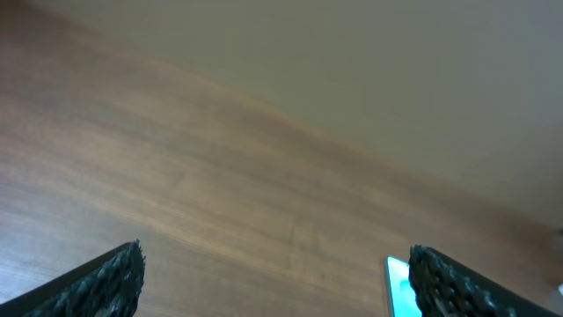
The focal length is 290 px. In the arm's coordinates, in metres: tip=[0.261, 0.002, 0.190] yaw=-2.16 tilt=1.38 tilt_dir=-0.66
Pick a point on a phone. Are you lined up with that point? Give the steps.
Phone: pixel (401, 291)
Going straight down, the gripper lands: below the image
Offset right in the image ≈ 0.248 m
Offset up in the image ≈ 0.132 m
Image right, in the arm's axes = (cos(yaw), sin(yaw)) = (cos(-2.16), sin(-2.16)) = (-0.556, -0.831)
Image up, in the arm's axes = (-sin(yaw), cos(yaw)) = (0.831, -0.556)
Move = offset right × image right + offset up × image up = 0.248 × (-0.556, -0.831) + 0.132 × (0.831, -0.556) = (-0.028, -0.279) m
New position = tip + move = (0.261, 0.002) + (-0.028, -0.279) = (0.233, -0.277) m
Distance to move = √((-0.028)² + (-0.279)²) = 0.280 m
Lined up (within 0.02 m)? 0.280 ≥ 0.02, so no
